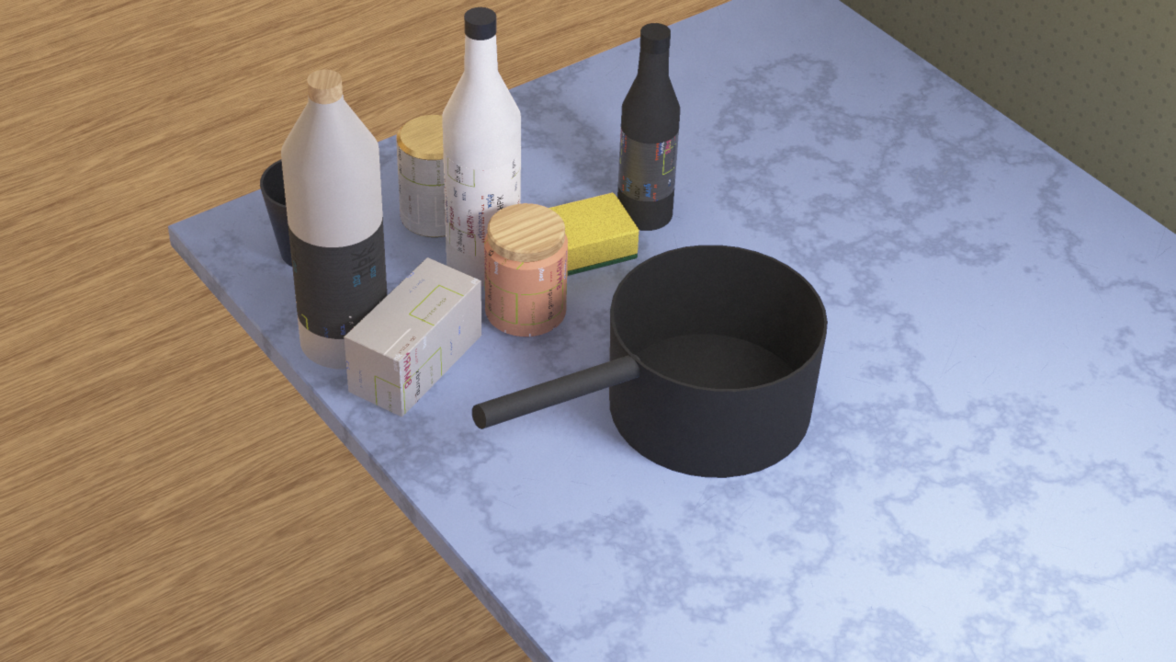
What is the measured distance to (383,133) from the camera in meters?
3.577

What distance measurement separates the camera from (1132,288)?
6.573 ft

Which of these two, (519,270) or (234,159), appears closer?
(519,270)

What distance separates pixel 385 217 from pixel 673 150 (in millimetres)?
315

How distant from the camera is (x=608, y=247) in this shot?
198.9 centimetres

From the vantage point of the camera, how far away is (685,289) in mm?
1887

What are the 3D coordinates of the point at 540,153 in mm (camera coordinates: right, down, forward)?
(-52, -196, 2143)

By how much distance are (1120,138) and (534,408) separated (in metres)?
0.787

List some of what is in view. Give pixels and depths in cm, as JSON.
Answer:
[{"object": "jar", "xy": [525, 269], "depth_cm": 185.7}]

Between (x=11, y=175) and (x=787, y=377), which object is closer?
(x=787, y=377)

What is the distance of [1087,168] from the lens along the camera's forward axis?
214.1 centimetres

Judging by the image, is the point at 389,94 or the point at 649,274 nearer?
the point at 649,274

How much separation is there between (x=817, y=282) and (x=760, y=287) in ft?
0.466

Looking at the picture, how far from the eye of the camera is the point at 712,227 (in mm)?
2057

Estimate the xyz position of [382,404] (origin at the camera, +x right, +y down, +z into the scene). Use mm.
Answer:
(-195, 69, 1842)

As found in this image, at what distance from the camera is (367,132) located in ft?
5.738

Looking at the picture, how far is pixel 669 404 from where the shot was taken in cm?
174.0

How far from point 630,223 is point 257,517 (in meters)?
1.105
